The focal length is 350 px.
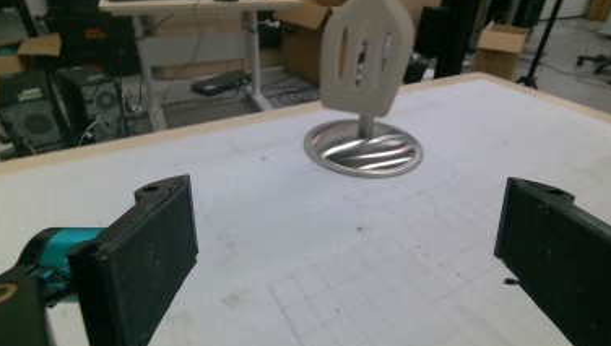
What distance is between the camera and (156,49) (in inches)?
71.54

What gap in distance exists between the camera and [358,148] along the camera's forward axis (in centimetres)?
43.1

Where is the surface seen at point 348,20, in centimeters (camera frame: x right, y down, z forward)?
(4.6, -16.2, 37.4)

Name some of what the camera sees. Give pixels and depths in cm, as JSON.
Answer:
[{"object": "shared metal stand", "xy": [364, 147], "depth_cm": 43.3}]

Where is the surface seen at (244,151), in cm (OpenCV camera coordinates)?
(-7.4, -2.6, 43.1)

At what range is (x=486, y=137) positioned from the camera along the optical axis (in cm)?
48.0

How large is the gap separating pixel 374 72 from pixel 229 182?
0.655 feet

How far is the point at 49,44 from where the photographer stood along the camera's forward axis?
7.172 ft

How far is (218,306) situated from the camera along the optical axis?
249 millimetres

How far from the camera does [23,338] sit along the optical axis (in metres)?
0.047

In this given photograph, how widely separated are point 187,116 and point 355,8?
179.5 cm

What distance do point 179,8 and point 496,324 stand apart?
1500 millimetres

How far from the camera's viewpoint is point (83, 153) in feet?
1.378

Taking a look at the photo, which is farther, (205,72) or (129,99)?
(205,72)

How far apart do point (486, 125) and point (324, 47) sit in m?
0.280

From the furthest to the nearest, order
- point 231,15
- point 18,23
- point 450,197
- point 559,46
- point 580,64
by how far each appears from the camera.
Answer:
1. point 559,46
2. point 580,64
3. point 18,23
4. point 231,15
5. point 450,197

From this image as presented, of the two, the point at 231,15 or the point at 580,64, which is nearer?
the point at 231,15

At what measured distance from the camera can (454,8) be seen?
146.5 cm
